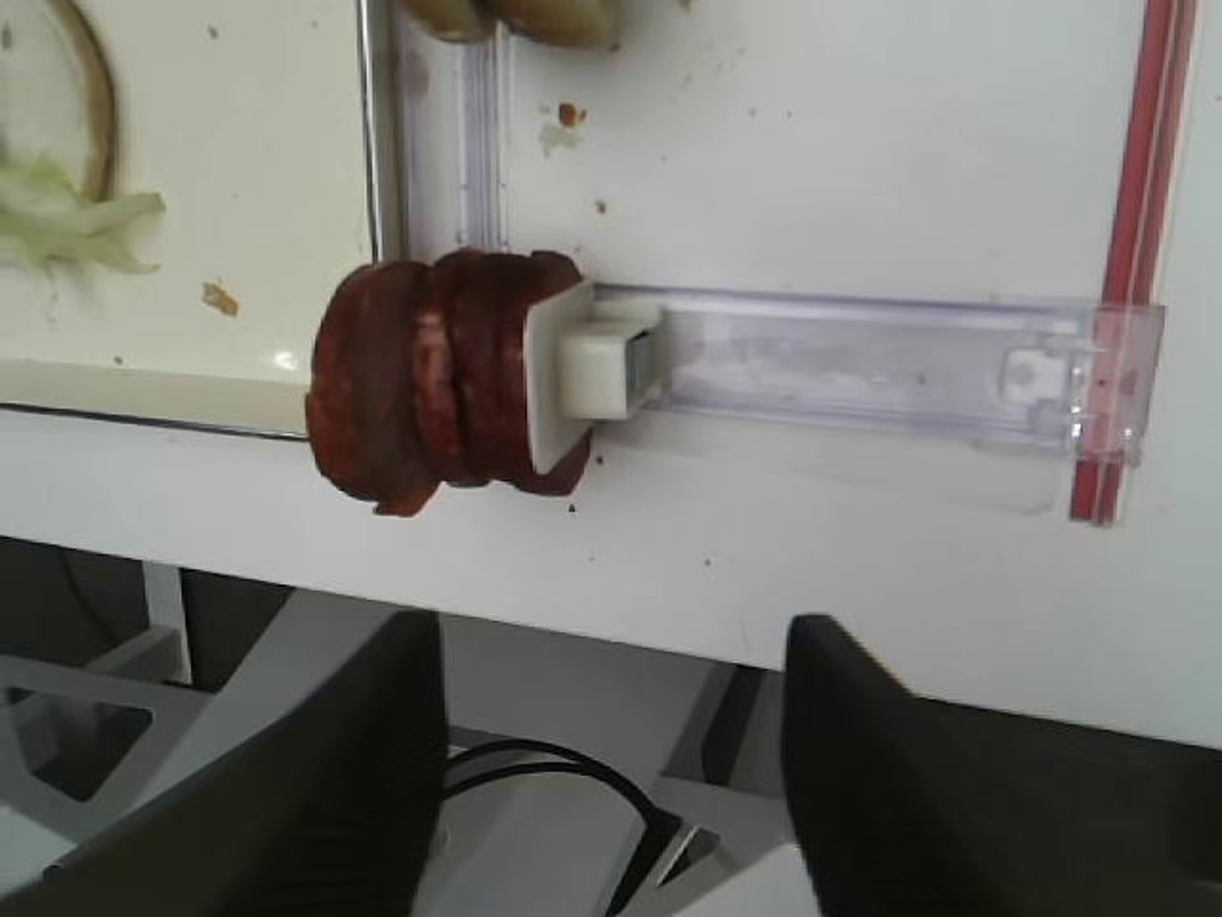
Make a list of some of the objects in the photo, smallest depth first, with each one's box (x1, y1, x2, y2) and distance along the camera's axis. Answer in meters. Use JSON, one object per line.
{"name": "brown meat patty", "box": [306, 262, 439, 516], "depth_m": 0.203}
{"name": "red strip", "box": [1071, 0, 1197, 525], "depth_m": 0.206}
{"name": "brown meat patty", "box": [412, 250, 489, 487], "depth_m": 0.215}
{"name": "brown meat patty", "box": [453, 254, 544, 478], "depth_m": 0.217}
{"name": "brown meat patty", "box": [500, 252, 582, 493], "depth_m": 0.226}
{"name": "white plastic pusher", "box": [525, 283, 1165, 474], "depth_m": 0.227}
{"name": "lettuce piece", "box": [0, 155, 164, 273], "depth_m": 0.281}

